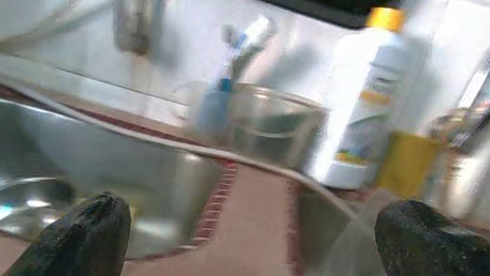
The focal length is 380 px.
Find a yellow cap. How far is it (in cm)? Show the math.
Position in the image: (388, 19)
Edge pixels: (369, 15), (402, 22)
Apparent size = √((402 - 369)² + (22 - 15)²) = 34 px
Real size ≈ 4.1 cm
Distance = focal length × real size / apparent size = 380 × 4.1 / 34 = 45.8 cm
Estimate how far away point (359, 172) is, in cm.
50.7
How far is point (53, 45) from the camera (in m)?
0.592
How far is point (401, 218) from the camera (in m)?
0.091
